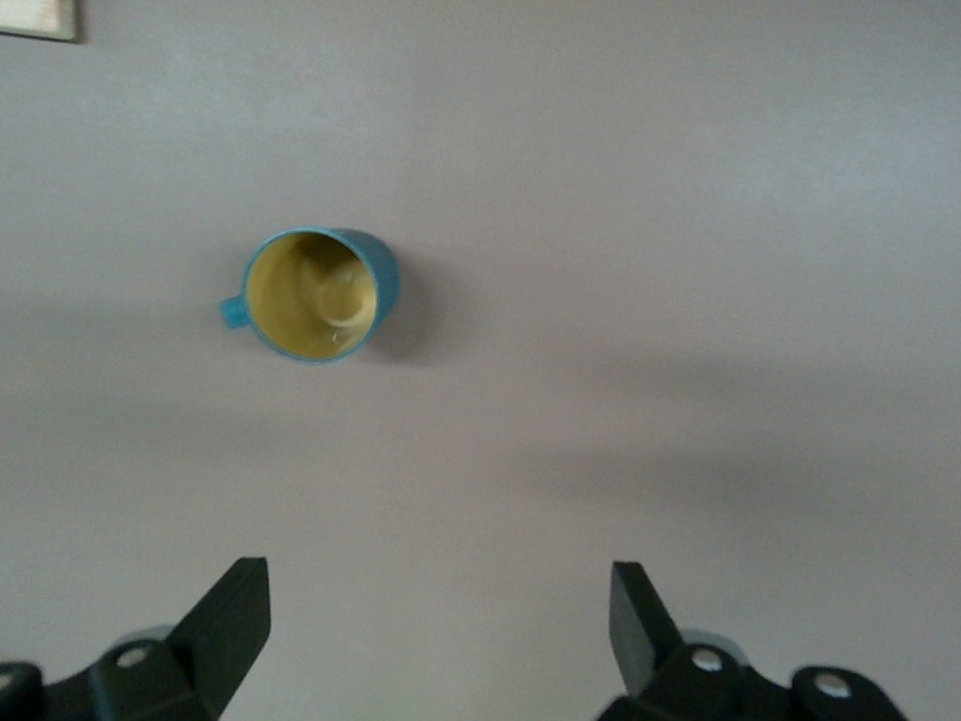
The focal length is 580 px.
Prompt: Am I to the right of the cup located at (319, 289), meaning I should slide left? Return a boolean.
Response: true

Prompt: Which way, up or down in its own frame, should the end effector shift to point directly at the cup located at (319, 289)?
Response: up

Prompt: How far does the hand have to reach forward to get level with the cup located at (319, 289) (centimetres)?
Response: 29.2cm

